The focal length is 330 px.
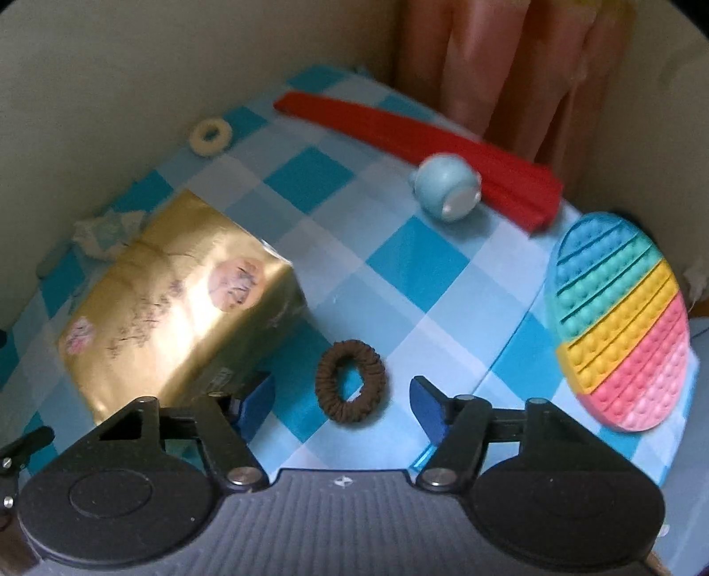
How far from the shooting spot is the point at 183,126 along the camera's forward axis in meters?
0.25

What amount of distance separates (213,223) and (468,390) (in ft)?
0.57

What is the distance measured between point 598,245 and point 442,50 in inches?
12.11

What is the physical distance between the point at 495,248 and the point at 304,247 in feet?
0.46

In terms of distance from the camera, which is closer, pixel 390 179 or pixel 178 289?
pixel 178 289

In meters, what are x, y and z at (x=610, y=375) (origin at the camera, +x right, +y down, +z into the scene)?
(0.194, 0.053, 0.180)

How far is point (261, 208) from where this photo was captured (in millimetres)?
235

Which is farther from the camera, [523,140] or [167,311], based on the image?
[523,140]

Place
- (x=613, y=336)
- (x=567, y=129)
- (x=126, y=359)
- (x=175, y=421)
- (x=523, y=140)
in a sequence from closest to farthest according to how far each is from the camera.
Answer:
1. (x=175, y=421)
2. (x=126, y=359)
3. (x=613, y=336)
4. (x=523, y=140)
5. (x=567, y=129)

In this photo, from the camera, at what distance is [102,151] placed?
0.660 feet

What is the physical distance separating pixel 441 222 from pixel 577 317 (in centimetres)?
12.4

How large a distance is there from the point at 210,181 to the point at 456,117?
0.28 metres

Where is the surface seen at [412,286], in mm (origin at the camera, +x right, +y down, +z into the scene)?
(44, -11, 213)

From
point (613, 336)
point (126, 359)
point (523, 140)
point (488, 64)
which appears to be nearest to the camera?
point (126, 359)

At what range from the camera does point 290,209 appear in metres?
0.23

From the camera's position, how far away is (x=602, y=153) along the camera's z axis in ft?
1.99

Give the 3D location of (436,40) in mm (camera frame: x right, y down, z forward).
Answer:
(117, -337, 312)

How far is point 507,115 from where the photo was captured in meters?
0.35

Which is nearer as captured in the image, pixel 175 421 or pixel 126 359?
pixel 175 421

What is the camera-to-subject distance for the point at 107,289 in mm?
147

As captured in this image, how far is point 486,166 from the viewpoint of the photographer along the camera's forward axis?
0.23 meters

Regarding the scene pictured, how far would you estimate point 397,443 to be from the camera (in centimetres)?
17.8

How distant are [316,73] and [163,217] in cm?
25.8
